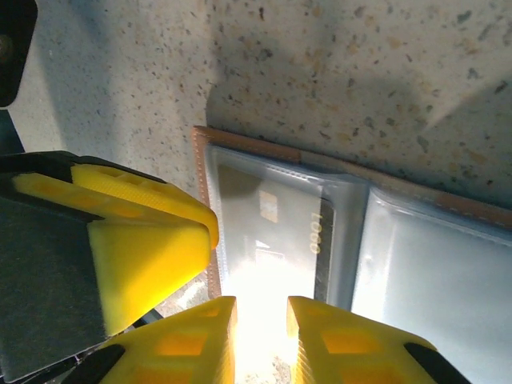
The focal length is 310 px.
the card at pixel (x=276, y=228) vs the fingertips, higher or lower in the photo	higher
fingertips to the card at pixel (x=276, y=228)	3 cm
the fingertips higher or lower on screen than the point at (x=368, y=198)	lower
